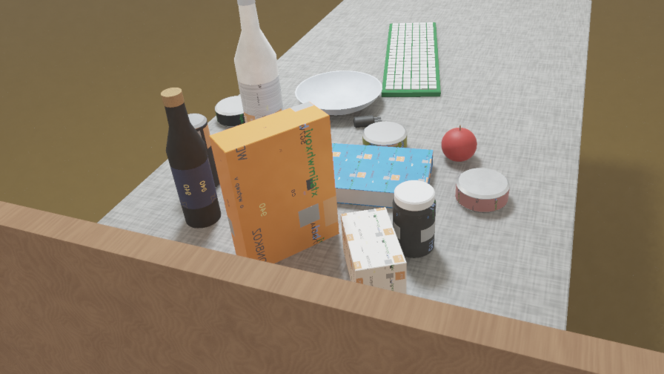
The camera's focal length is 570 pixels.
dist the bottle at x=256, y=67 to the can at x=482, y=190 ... 0.439 metres
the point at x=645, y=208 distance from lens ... 1.955 metres
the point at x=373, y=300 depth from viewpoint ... 0.287 metres
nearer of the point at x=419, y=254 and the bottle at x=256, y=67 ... the point at x=419, y=254
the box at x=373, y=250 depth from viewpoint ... 0.748 metres
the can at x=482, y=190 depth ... 0.900 metres
